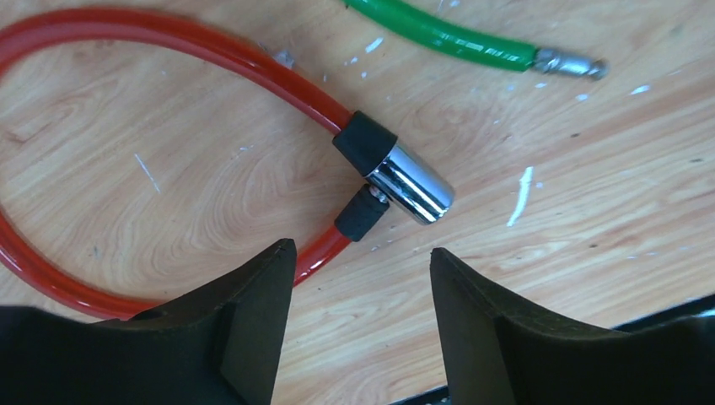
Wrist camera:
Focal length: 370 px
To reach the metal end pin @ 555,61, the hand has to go right.
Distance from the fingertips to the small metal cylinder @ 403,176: 4 cm.
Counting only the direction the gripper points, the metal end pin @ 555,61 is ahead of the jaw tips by 7 cm.
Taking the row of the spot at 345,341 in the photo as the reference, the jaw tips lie above it.
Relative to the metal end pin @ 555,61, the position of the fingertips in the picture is lower.
